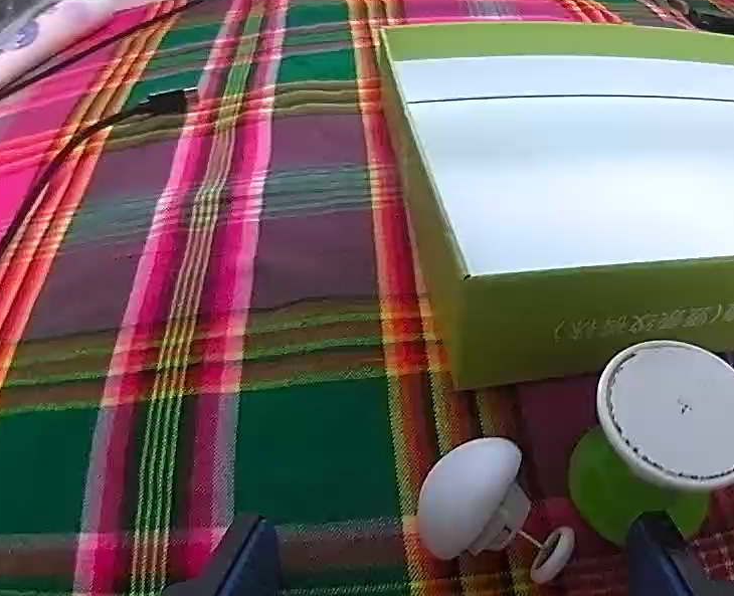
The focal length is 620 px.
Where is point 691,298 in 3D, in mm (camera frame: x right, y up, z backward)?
(73, 1, -127)

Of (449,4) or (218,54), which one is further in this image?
(449,4)

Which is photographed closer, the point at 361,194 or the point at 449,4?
the point at 361,194

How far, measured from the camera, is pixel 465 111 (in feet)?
0.774

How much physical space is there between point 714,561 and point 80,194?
23.8cm

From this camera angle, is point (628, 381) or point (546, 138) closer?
point (628, 381)

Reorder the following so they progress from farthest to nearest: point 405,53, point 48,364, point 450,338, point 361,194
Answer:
1. point 405,53
2. point 361,194
3. point 48,364
4. point 450,338

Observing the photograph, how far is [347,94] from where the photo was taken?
0.253 m

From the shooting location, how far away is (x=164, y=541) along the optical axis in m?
0.124

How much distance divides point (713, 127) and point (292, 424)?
0.694 ft

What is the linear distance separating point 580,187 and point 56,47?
329 millimetres

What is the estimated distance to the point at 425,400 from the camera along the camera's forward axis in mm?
144

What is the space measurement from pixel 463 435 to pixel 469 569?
3.2cm

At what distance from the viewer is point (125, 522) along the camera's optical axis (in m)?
0.127

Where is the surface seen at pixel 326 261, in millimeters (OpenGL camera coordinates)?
(-12, 11, -180)

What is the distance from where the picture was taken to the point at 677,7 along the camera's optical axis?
0.354 meters

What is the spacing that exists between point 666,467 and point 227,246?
14.1 cm

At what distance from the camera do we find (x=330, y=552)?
11.9cm

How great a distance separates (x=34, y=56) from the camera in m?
0.325

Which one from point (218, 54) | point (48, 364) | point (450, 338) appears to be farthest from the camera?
point (218, 54)

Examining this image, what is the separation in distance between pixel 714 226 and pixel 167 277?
0.176 m

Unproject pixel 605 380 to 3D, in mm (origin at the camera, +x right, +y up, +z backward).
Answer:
(44, -15, -108)

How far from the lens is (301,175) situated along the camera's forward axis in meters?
0.213
